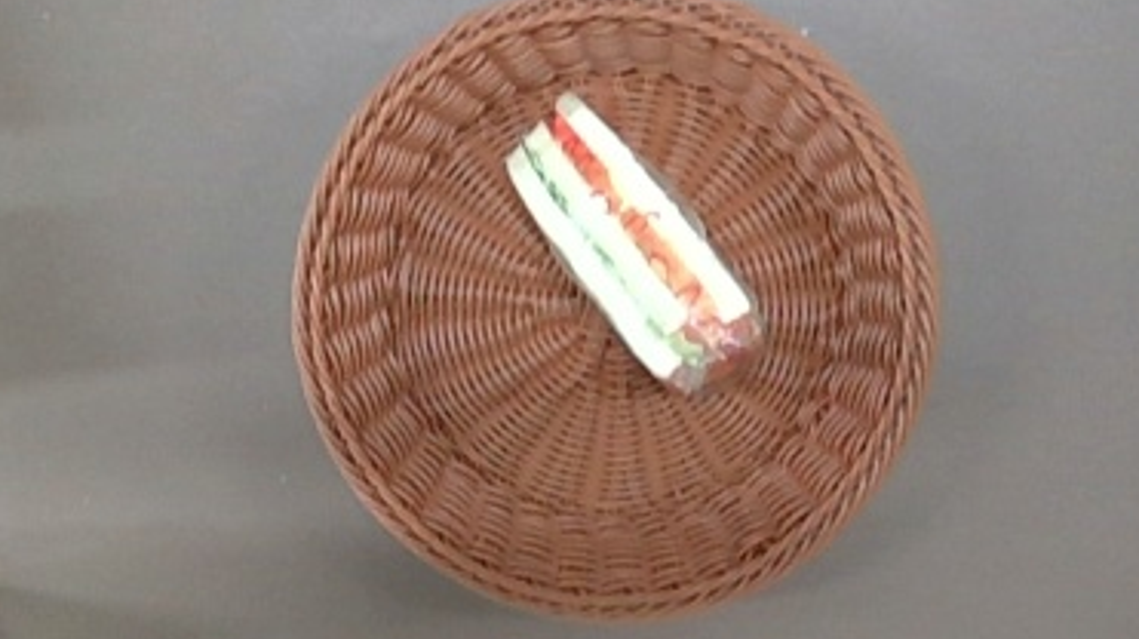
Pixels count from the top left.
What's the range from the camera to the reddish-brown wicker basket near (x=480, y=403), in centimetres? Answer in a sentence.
The camera sees the reddish-brown wicker basket near (x=480, y=403) at a depth of 59.5cm.
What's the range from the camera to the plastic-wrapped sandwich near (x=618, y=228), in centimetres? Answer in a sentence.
The camera sees the plastic-wrapped sandwich near (x=618, y=228) at a depth of 49.8cm.
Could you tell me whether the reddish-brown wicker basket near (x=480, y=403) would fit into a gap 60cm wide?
Yes
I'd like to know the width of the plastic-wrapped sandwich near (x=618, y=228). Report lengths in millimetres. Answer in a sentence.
The physical width of the plastic-wrapped sandwich near (x=618, y=228) comes out to 51mm.
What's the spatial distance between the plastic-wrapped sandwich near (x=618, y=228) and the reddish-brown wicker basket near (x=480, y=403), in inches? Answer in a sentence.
The distance from the plastic-wrapped sandwich near (x=618, y=228) to the reddish-brown wicker basket near (x=480, y=403) is 5.5in.
